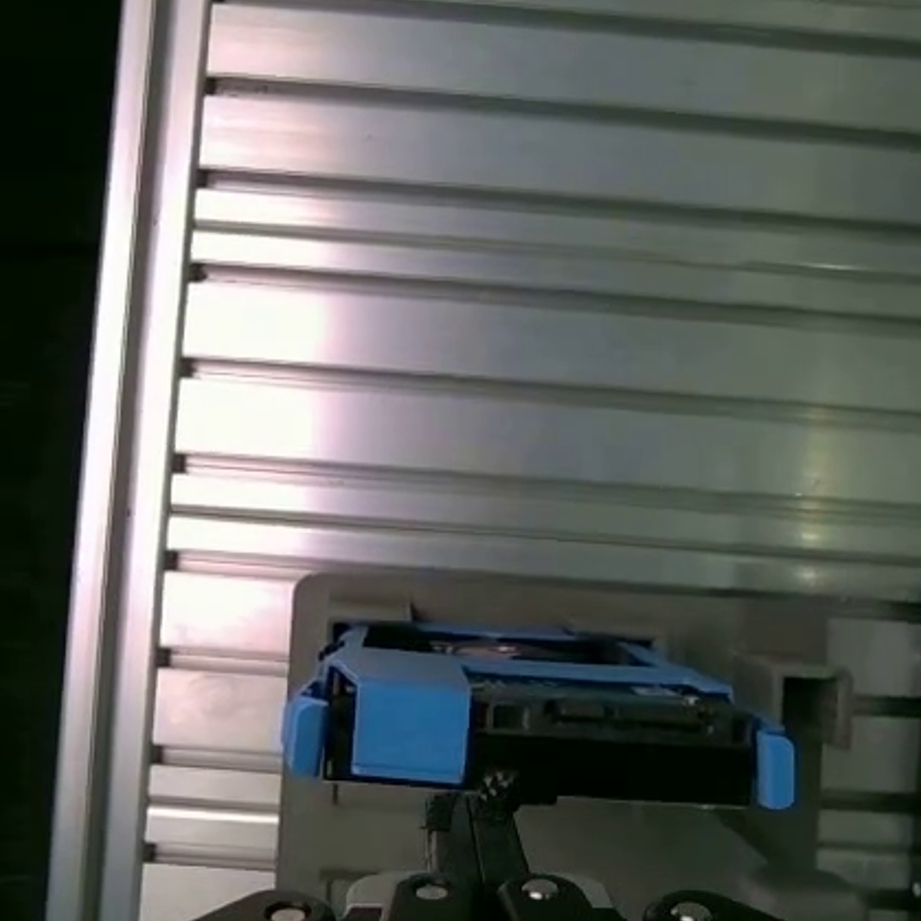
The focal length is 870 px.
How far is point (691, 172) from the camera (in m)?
0.363
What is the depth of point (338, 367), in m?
0.360
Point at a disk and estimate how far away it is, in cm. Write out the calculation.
Location: (538, 711)
Opposite edges: (290, 699), (788, 735)
Apparent size = √((788 - 290)² + (735 - 699)²) = 499 px
Physical size ≈ 11.4 cm
Distance = focal length × physical size / apparent size = 870 × 11.4 / 499 = 19.9 cm
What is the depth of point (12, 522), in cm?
117.4
